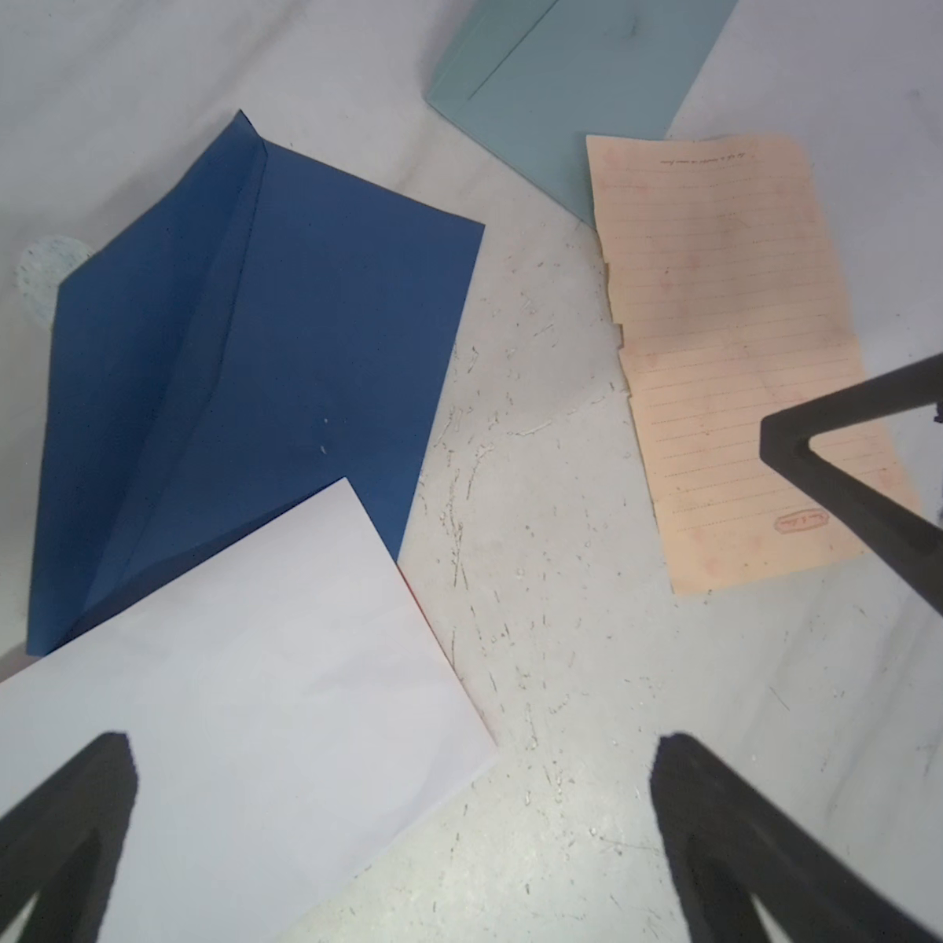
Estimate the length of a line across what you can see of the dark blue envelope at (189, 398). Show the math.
Physical size ~ 14.0 cm
Endpoints: (49, 361), (422, 459)
Size in pixels = sqrt((422 - 49)**2 + (459 - 361)**2) = 386 px
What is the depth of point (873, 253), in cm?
29.5
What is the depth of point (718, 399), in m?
0.263
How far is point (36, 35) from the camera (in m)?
0.233
